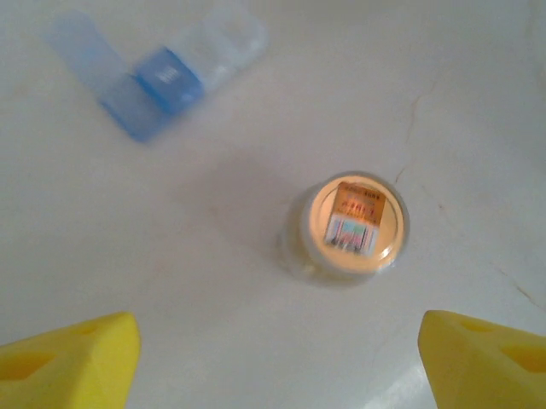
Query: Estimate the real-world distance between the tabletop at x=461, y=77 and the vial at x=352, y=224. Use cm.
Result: 20 cm
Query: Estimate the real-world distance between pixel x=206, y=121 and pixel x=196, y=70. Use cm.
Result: 3 cm
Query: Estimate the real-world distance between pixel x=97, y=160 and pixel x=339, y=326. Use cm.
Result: 19 cm
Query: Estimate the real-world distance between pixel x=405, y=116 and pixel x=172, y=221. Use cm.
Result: 18 cm
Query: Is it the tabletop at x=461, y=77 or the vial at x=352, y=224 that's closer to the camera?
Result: The vial
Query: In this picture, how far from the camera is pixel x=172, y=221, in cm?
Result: 22 cm
